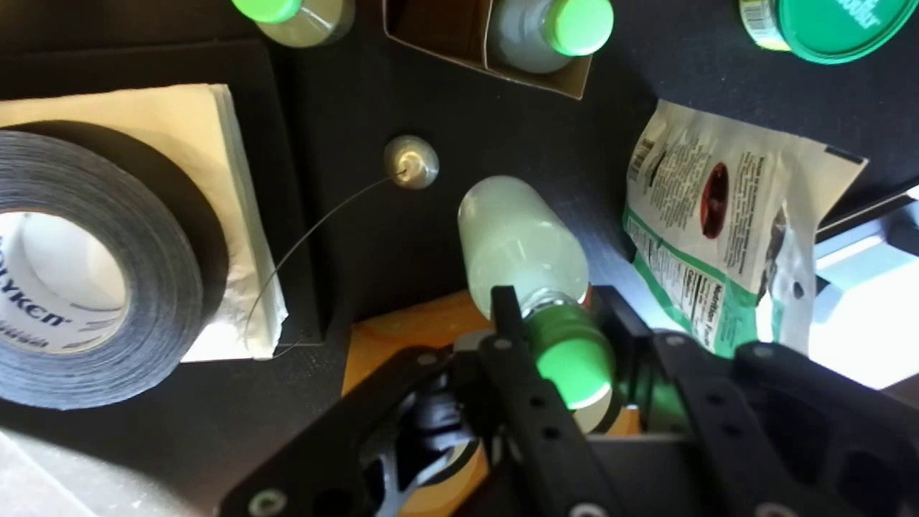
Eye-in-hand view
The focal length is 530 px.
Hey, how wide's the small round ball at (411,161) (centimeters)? 3.8 centimeters
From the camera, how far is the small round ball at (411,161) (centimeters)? 37.8 centimeters
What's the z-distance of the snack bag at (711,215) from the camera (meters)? 0.305 meters
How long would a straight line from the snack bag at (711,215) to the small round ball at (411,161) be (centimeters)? 20.0 centimeters
